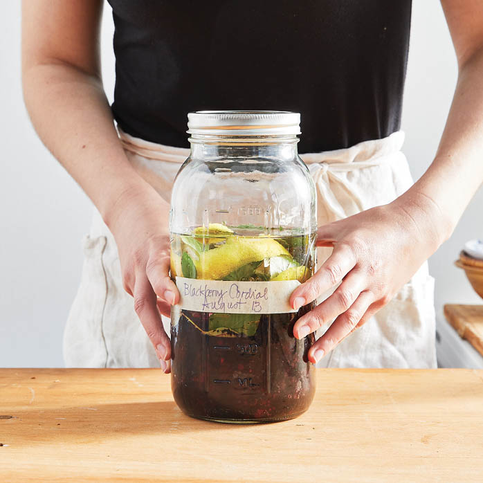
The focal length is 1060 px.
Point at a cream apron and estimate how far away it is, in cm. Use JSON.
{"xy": [338, 201], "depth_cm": 110.5}
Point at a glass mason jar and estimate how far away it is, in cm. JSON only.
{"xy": [242, 268], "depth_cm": 78.3}
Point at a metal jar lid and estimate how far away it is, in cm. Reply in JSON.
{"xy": [243, 123], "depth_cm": 78.3}
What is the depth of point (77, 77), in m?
1.119
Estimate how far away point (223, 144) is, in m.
0.806
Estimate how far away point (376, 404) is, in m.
0.885
